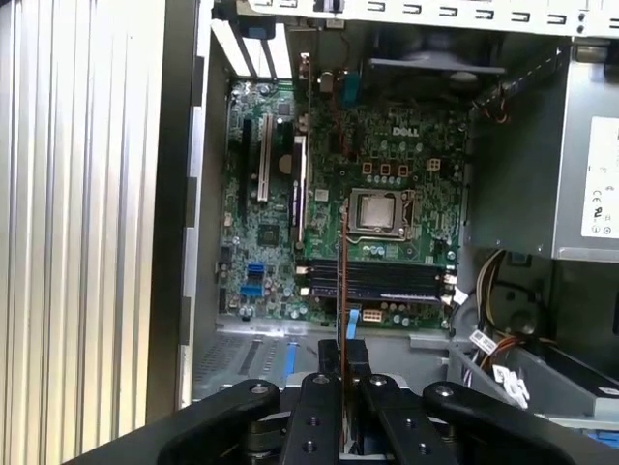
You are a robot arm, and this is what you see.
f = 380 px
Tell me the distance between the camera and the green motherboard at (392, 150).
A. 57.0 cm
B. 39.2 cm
B
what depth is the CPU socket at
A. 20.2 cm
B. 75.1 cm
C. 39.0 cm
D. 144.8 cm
C
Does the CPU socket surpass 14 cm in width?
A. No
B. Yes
A
